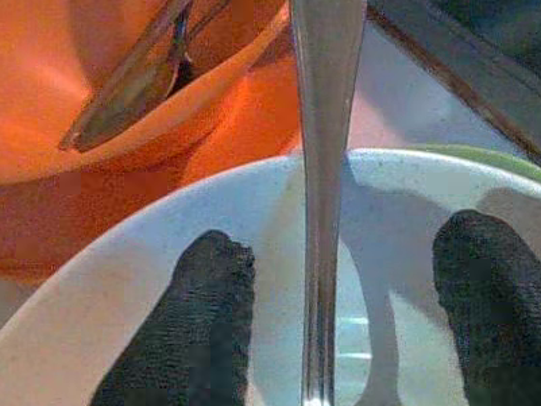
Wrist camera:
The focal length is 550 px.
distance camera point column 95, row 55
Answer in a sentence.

The z-distance from the camera to point column 95, row 55 is 11.9 inches.

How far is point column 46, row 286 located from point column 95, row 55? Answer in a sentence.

The Euclidean distance from point column 46, row 286 to point column 95, row 55 measures 8.1 inches.

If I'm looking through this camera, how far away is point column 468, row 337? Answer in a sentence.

The distance between the lens and point column 468, row 337 is 3.3 inches.

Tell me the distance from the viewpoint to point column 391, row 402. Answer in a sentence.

The depth of point column 391, row 402 is 5.3 inches.

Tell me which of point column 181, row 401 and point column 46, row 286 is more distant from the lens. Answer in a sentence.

Of point column 181, row 401 and point column 46, row 286, the one sitting further away is point column 46, row 286.

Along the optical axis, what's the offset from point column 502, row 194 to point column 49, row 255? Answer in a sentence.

The camera's distance to point column 49, row 255 is greater than its distance to point column 502, row 194 by 5.0 inches.

